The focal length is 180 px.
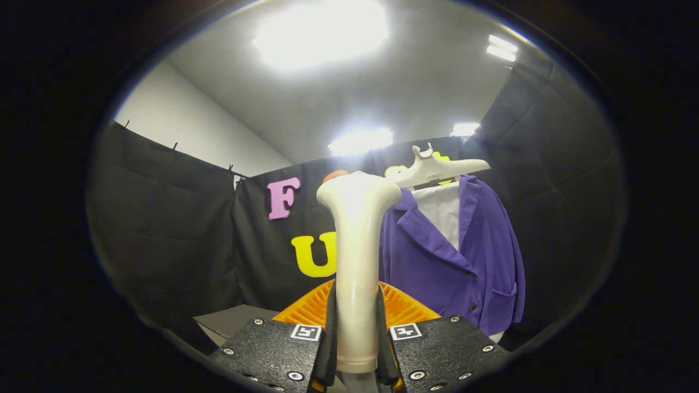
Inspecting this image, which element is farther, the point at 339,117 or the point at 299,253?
the point at 339,117

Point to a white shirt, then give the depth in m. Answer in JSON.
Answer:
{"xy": [445, 210], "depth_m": 0.439}

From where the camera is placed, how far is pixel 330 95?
1.817m

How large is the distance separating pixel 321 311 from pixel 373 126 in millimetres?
2921

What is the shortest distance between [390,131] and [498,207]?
2752mm

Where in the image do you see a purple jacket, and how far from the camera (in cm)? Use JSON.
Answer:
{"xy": [464, 262], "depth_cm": 33.6}

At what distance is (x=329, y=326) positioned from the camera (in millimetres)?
68

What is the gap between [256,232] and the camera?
113.6 centimetres

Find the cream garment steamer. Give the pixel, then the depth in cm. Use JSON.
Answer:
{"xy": [357, 245], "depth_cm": 12.6}

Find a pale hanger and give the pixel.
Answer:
[437,169]

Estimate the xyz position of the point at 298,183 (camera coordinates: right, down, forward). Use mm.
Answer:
(-413, -174, 1268)

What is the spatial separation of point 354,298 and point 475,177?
490 millimetres

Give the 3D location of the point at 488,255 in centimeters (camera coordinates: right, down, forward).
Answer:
(33.3, 14.9, 33.8)

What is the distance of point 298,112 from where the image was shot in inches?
79.24

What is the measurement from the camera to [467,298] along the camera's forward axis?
316mm

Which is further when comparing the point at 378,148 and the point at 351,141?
the point at 351,141

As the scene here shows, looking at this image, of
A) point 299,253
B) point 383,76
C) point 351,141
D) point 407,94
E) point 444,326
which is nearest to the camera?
point 444,326

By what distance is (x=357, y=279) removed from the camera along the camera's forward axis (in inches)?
4.36

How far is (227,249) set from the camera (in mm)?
1021

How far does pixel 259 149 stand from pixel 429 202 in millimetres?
2541

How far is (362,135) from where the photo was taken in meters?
2.777
